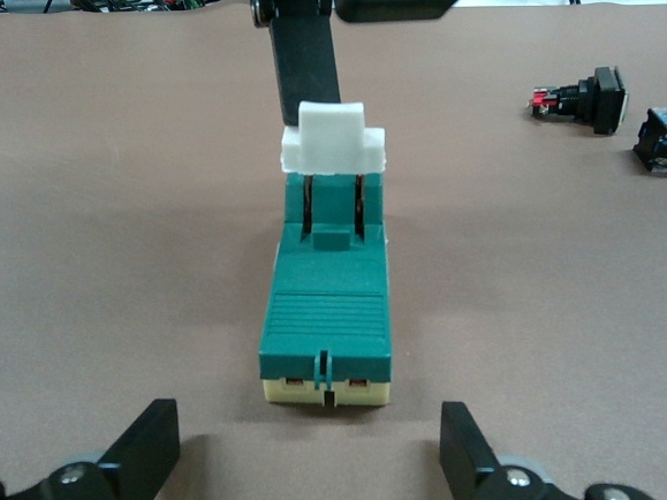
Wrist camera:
Do you think the spot near x=326, y=293 or pixel x=401, y=237 is closer to the camera?
The spot near x=326, y=293.

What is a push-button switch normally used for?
It is pressed to turn an electrical circuit on or off or to send a control signal.

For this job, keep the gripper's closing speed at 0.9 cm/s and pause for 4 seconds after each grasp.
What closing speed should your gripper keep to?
My gripper should close at 0.9 cm/s.

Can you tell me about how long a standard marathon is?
About 42.2 kilometres

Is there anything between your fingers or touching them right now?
No, my black fingers are open and don't appear to be holding or touching anything.

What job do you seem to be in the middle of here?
I seem to be getting ready to pick up or handle an electrical part lying on a flat surface.

